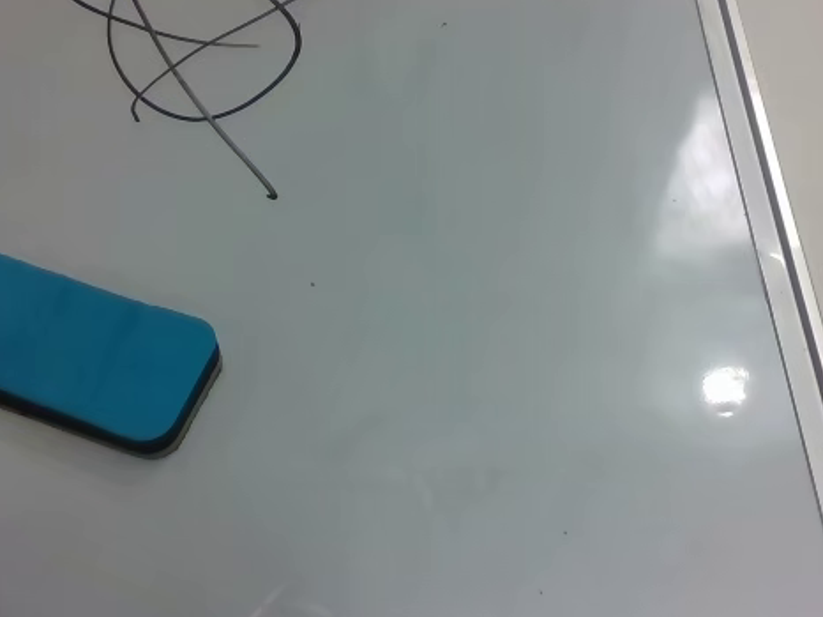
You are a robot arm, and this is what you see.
how far to the eraser at (59, 349) from the fingertips
11.3 in
By how much, and which way, is the notes at (200, 59) off to the side of the gripper?
3.7 in left
Robot, how far forward along the gripper's axis is the notes at (200, 59) from your fingertips?
15.1 in
